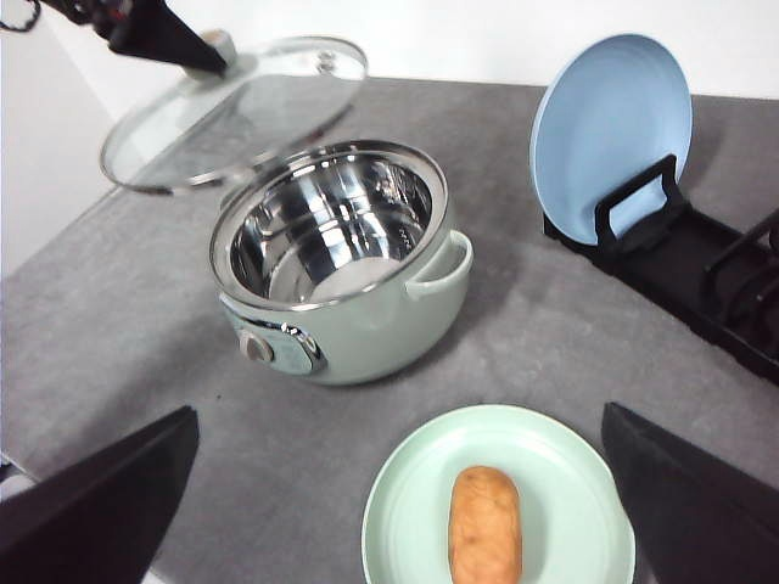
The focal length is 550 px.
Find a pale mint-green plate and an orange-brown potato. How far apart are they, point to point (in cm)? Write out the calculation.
Pale mint-green plate: at (408, 504), depth ≈ 45.3 cm
Orange-brown potato: at (486, 527), depth ≈ 38.5 cm
Gap in the image plane ≈ 5.4 cm
Depth gap = 45.3 - 38.5 = 6.8 cm
Straight-line distance = √(gap in the image plane² + depth gap²) = √(5.4² + 6.8²) = 8.7 cm
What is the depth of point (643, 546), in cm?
10.4
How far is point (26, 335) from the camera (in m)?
0.727
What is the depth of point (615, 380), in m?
0.495
